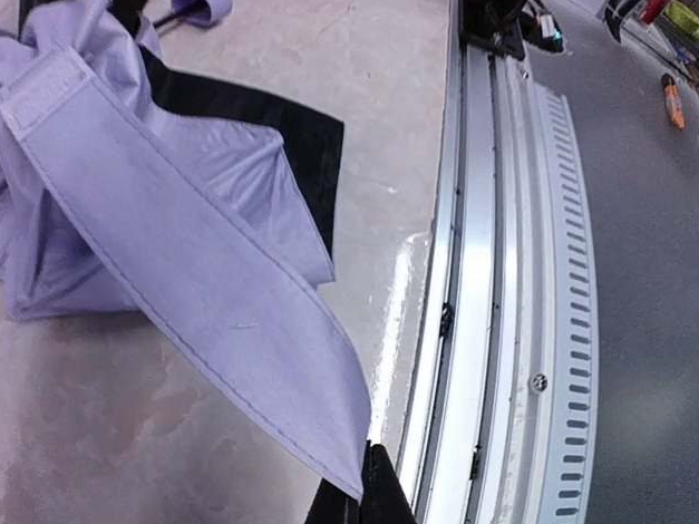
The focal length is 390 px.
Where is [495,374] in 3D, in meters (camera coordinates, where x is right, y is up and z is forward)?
(0.079, -0.061, 0.199)

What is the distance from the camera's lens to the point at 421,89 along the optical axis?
27.8 centimetres

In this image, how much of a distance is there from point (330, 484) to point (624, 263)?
28.4 centimetres

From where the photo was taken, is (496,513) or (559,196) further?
(559,196)

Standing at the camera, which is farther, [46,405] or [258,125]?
[258,125]

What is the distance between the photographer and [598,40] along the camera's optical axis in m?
0.426

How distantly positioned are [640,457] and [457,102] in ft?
0.963

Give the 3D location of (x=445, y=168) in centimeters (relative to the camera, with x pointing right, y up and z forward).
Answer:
(6.3, 6.1, 24.9)

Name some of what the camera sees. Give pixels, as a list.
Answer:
- strap (185, 264)

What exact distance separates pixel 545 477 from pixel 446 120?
0.799 ft

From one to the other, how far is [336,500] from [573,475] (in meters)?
0.189

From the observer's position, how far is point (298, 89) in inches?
9.92

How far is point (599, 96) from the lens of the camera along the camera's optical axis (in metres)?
0.348

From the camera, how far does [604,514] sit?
0.171 metres

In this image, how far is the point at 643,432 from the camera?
198mm

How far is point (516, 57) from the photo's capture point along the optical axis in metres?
0.324

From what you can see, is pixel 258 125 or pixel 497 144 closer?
pixel 258 125

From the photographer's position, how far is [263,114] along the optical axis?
21.4 cm
